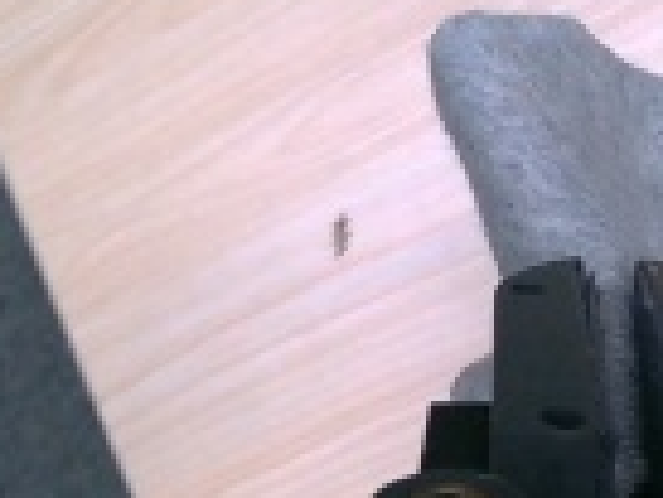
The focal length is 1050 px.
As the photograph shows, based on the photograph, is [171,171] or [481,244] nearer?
[481,244]

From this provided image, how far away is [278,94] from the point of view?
40.6 centimetres

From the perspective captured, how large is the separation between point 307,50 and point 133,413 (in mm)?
148

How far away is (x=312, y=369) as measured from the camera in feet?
1.253

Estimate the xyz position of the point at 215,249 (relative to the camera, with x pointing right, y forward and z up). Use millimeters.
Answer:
(-41, 404, -1)

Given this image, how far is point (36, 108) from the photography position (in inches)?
17.43

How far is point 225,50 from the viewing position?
1.370ft

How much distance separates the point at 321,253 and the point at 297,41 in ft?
0.266

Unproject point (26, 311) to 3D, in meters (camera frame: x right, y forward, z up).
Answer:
(-0.315, 1.195, -0.070)

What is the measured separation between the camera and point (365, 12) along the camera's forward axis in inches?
15.74

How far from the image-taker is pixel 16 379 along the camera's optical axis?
118.5cm

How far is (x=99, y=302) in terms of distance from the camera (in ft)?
1.370

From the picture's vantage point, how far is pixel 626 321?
0.434 feet

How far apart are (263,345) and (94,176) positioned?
0.317ft

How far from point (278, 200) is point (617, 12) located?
0.456ft

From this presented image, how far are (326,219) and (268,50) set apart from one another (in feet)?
0.227

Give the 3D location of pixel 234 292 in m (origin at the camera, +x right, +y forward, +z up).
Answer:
(-0.034, 0.398, -0.017)

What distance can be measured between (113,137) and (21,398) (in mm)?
814

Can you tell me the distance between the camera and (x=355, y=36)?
1.311ft

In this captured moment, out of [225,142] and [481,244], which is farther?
[225,142]
